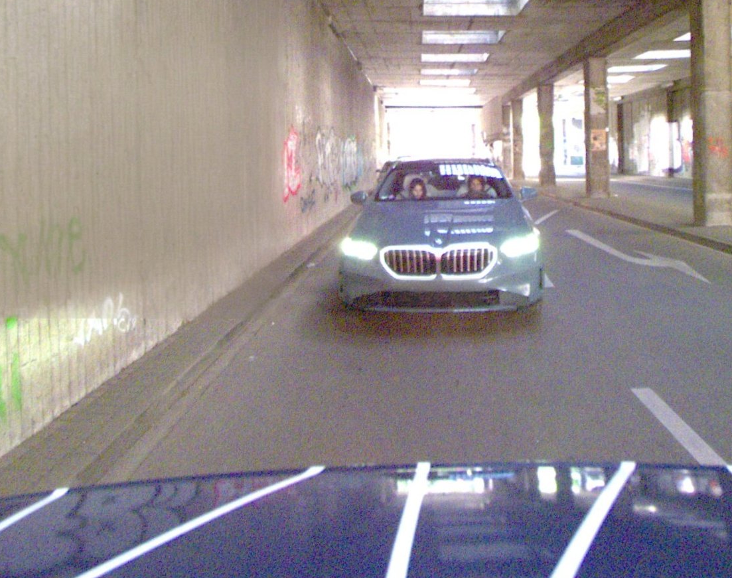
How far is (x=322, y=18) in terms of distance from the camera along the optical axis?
12969mm

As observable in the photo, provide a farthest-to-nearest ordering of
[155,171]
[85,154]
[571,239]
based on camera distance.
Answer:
1. [571,239]
2. [155,171]
3. [85,154]

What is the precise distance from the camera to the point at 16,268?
11.3ft

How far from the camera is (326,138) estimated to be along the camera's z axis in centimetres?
1380

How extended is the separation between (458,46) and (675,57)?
913 centimetres

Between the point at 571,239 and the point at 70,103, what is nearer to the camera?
the point at 70,103

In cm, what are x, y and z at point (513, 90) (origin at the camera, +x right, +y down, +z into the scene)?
(766, -1011, 2929)

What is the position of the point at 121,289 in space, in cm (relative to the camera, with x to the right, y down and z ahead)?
(-170, -4, 456)

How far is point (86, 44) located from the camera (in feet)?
12.7

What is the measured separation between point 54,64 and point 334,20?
11543mm

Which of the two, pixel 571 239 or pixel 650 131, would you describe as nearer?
pixel 571 239

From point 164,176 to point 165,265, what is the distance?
2.44 feet

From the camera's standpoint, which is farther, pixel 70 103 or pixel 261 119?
pixel 261 119

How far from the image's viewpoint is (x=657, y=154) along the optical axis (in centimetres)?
3197

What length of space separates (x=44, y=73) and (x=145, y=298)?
6.51 ft

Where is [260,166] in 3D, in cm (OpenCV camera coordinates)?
(-141, -166, 817)

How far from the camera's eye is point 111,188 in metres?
4.33

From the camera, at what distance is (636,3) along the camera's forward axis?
11.6m

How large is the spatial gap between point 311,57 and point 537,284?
8465 mm

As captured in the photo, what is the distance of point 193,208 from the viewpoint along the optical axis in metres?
5.81

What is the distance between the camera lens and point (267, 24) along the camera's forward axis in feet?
27.1

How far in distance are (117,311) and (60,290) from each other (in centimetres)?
68

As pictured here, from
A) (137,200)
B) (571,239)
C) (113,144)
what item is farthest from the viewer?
(571,239)
